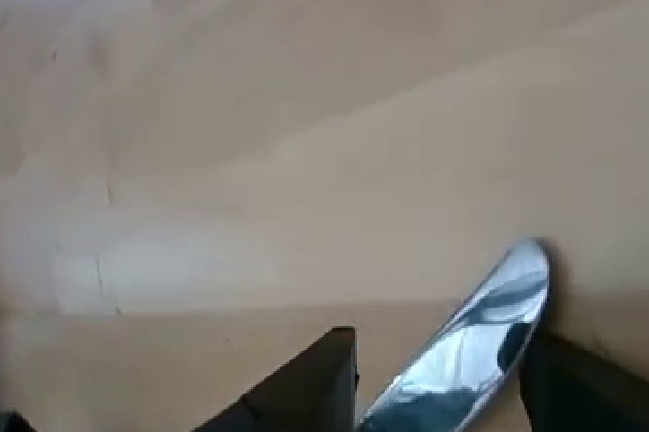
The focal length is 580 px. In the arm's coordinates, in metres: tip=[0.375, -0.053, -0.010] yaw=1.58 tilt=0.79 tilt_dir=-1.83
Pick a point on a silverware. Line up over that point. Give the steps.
Silverware: at (411, 425)
Going straight down, the gripper lands at: (447, 344)
Gap right in the image ≈ -0.004 m
Gap up in the image ≈ -0.015 m
Image right, in the arm's axes = (cos(yaw), sin(yaw)) = (cos(1.58), sin(1.58)) = (-0.009, 1.000)
Image up, in the arm's axes = (-sin(yaw), cos(yaw)) = (-1.000, -0.009)
Move = gap right · image right + gap up · image up = -0.004 · (-0.009, 1.000) + (-0.015) · (-1.000, -0.009) = (0.015, -0.004) m
New position = tip + move = (0.375, -0.053) + (0.015, -0.004) = (0.390, -0.057) m
Length of the move = √(0.015² + (-0.004)²) = 0.016 m
Lined up already (within 0.02 m)? 0.016 < 0.02, so yes
